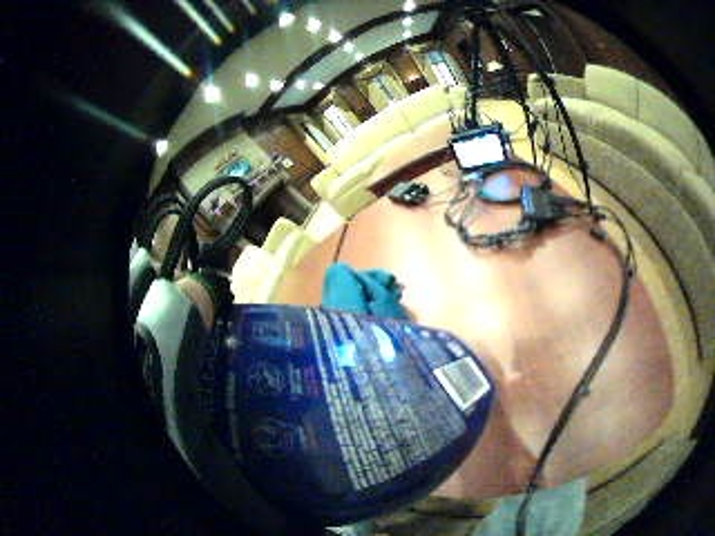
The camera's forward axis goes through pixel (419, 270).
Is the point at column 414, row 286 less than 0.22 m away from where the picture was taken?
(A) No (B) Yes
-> A
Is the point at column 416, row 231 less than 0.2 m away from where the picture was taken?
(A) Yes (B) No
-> B
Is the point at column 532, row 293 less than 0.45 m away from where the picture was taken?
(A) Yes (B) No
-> A
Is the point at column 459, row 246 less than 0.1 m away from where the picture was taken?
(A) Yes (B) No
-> B
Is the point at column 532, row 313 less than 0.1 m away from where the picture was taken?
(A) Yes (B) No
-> B
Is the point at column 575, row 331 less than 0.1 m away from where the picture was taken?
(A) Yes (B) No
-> B
